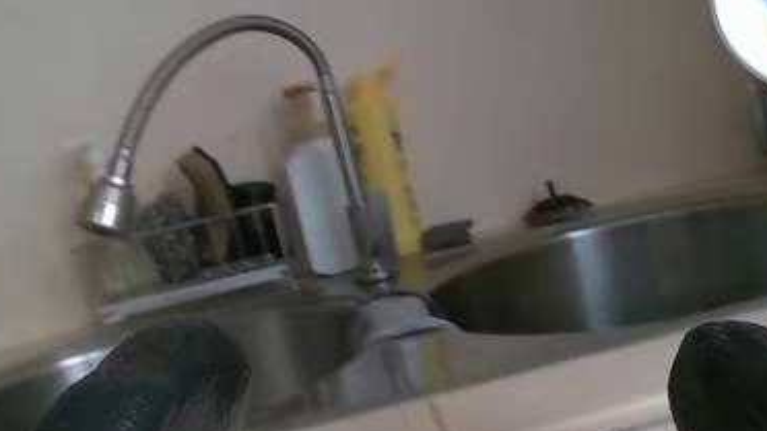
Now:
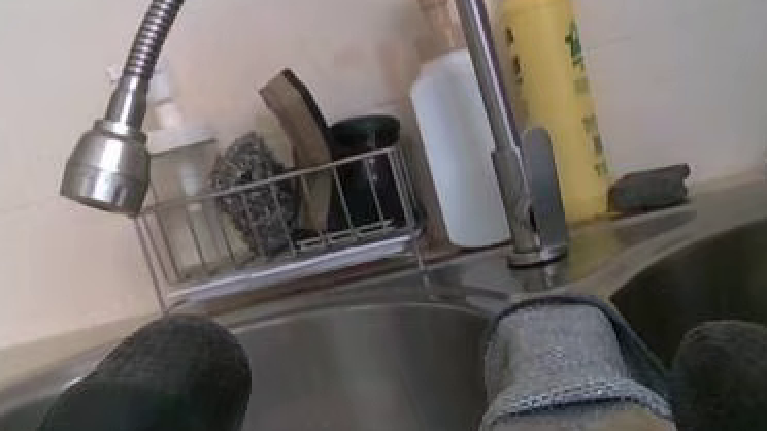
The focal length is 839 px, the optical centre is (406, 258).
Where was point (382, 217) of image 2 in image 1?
[266, 252]
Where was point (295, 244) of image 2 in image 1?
[201, 272]
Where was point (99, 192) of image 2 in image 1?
[108, 222]
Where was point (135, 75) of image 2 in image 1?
[125, 147]
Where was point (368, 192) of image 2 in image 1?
[256, 235]
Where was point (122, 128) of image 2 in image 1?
[120, 181]
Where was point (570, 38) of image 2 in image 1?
[394, 133]
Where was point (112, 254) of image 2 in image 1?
[40, 285]
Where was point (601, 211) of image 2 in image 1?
[414, 249]
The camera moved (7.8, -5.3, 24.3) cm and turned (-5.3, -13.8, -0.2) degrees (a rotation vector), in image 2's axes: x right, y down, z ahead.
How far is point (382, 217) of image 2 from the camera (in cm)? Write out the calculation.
In image 1: (266, 252)
Lens distortion: small
Without the rotation = (266, 252) rotated by (5.3, 13.8, 0.2) degrees = (470, 174)
Shift in x = 470 - 382 = 88 px
Pixels from centre = 470 - 406 = 64 px
Depth = (focal length * move right - pixels from centre * move ahead) / shift = (839 * 7.8 - 64 * 24.3) / 88 = (6544.2 - 1555.2) / 88 = 4989 / 88 = 56.7 cm
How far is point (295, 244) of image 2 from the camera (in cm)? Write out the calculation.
In image 1: (201, 272)
Lens distortion: small
Without the rotation = (201, 272) rotated by (5.3, 13.8, 0.2) degrees = (407, 194)
Shift in x = 407 - 295 = 112 px
Pixels from centre = 407 - 406 = 1 px
Depth = (focal length * move right - pixels from centre * move ahead) / shift = (839 * 7.8 - 1 * 24.3) / 112 = (6544.2 - 24.3) / 112 = 6519.9 / 112 = 58.2 cm
